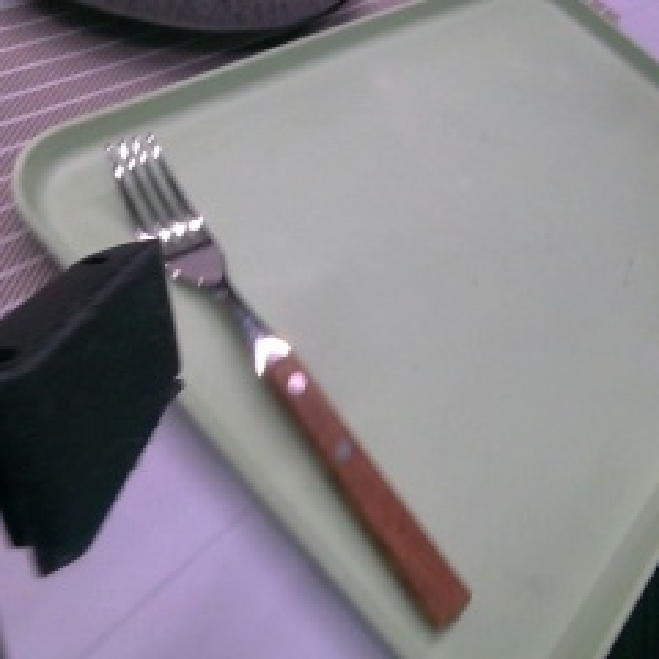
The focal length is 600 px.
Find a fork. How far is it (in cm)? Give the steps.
Pixel: (168, 221)
Edges: (116, 144), (449, 624)
Span in pixels = √((449 − 116)² + (624 − 144)²) = 584 px
Actual span ≈ 21.8 cm
Depth = focal length × actual span ÷ span in pixels = 600 × 21.8 ÷ 584 = 22.4 cm
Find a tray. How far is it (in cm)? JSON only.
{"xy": [462, 177], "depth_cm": 29.5}
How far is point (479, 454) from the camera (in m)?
0.221
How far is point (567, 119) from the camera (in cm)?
34.7
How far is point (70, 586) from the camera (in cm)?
16.4
